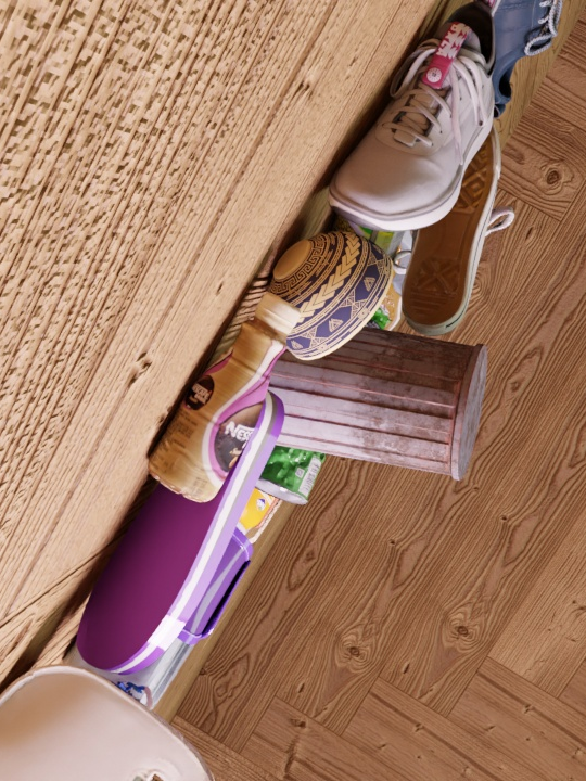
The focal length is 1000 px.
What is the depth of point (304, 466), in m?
0.98
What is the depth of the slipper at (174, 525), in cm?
83.6
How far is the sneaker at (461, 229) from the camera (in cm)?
97.5
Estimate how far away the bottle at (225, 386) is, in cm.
76.5
